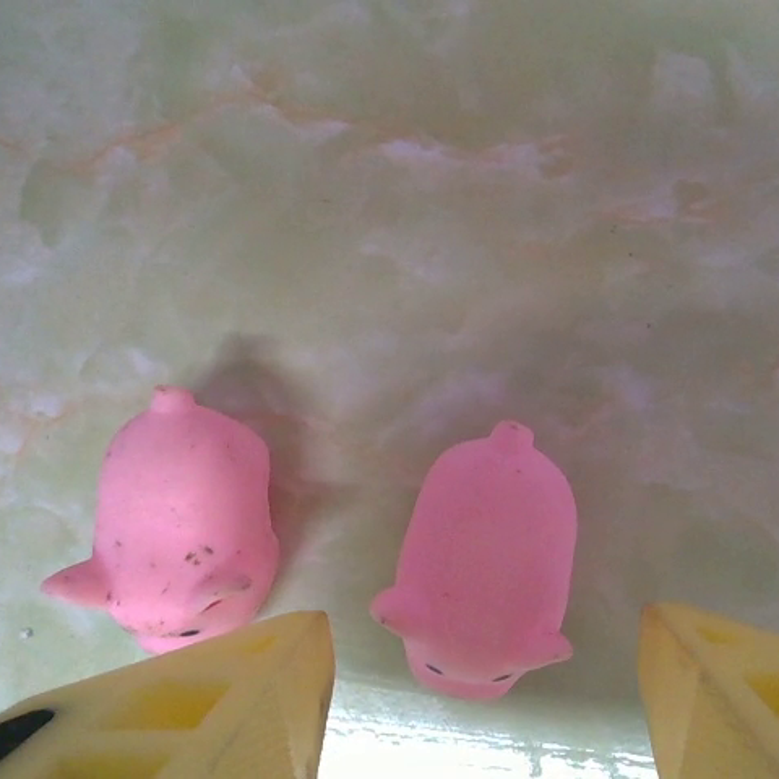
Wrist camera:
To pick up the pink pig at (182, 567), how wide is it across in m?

0.035

